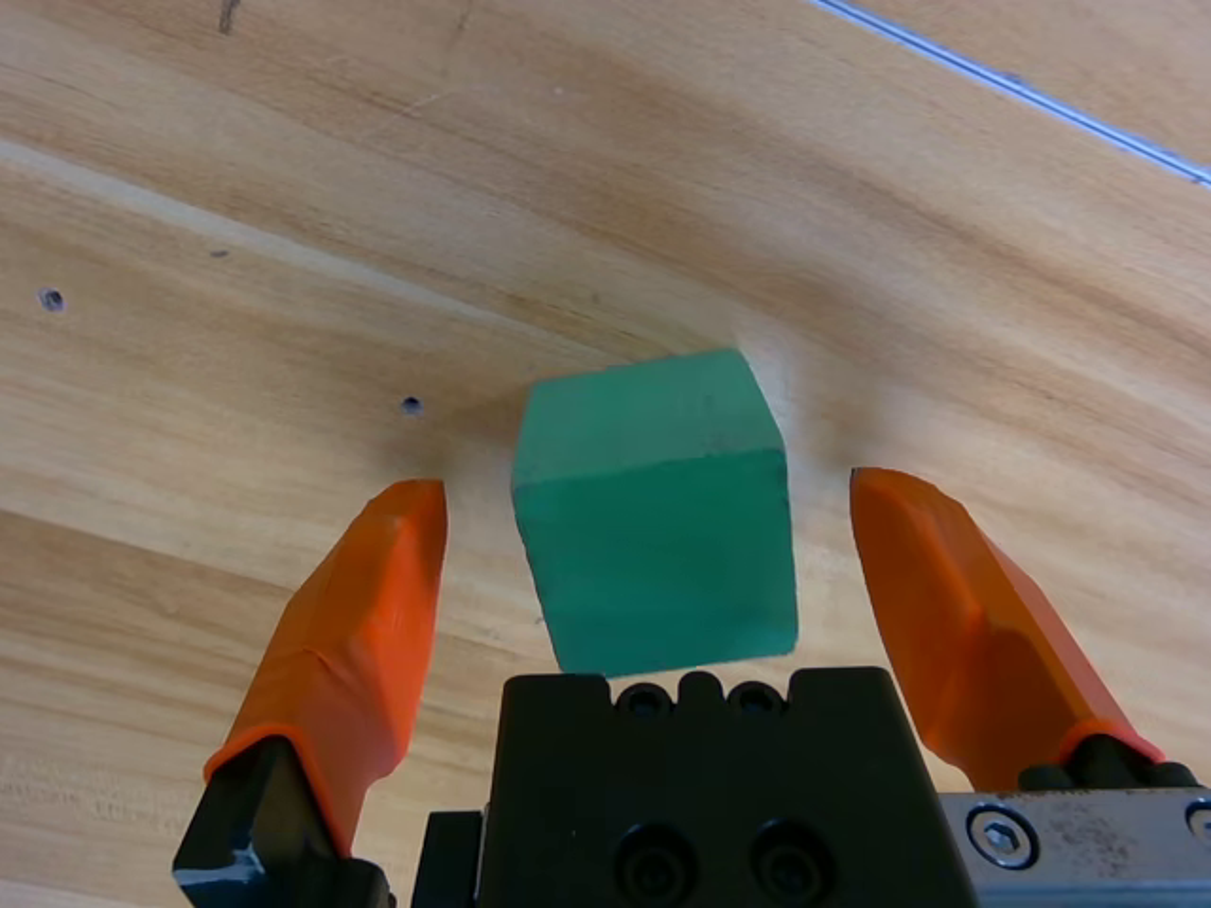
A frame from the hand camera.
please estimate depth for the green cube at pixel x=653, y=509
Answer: 11.1 centimetres
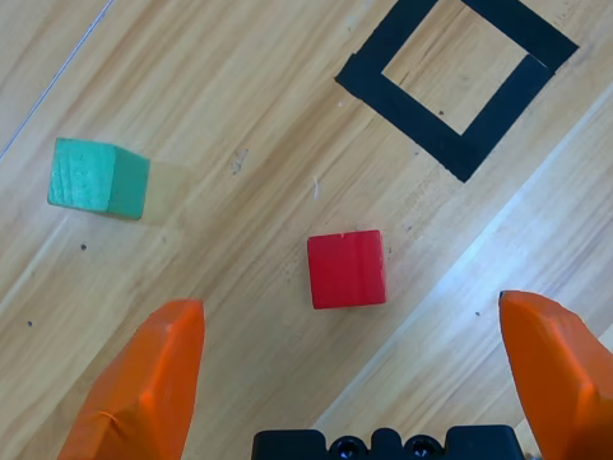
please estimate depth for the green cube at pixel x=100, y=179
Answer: 29.1 centimetres
